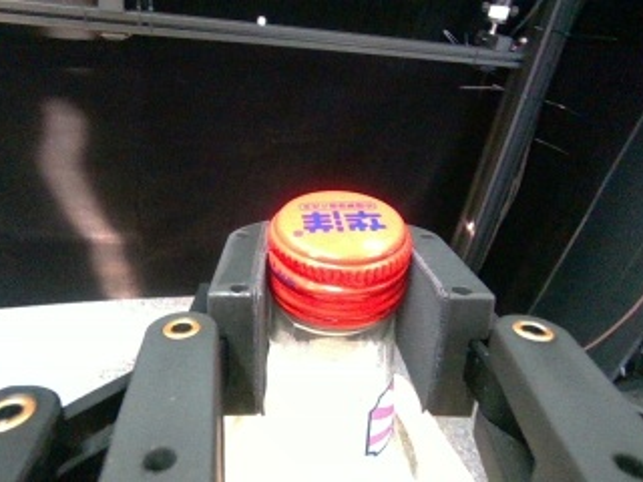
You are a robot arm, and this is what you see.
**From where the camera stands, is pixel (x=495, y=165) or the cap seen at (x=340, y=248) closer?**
the cap seen at (x=340, y=248)

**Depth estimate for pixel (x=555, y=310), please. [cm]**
about 146.7 cm

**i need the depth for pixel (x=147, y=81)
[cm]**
about 98.7 cm

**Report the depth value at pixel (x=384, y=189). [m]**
about 1.398 m

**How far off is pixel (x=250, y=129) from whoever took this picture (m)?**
about 1.141 m

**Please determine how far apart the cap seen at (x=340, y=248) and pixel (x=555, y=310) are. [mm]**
about 1587 mm

